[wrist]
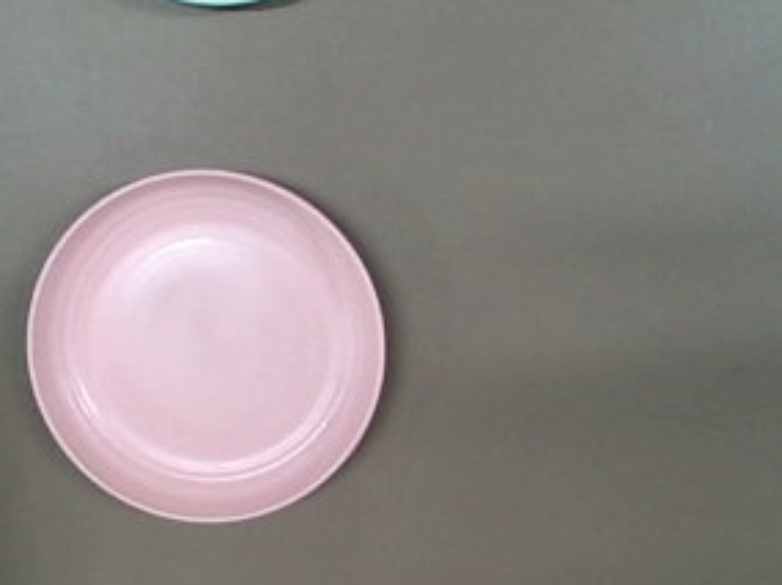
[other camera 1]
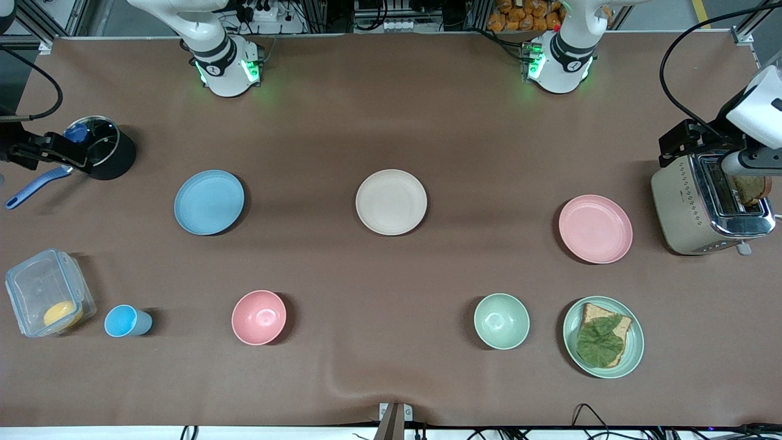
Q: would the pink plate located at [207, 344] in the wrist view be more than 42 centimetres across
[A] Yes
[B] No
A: [B]
